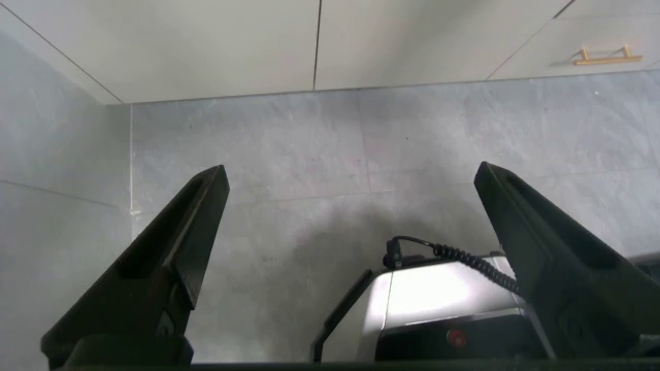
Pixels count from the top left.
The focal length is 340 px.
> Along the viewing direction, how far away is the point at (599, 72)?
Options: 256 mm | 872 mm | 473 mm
872 mm
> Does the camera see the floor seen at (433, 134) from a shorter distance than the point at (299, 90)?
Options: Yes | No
No
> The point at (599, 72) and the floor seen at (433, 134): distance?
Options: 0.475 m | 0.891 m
0.475 m
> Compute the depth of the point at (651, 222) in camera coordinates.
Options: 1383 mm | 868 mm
868 mm
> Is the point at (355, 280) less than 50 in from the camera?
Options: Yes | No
Yes
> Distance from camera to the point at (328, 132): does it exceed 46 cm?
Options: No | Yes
Yes
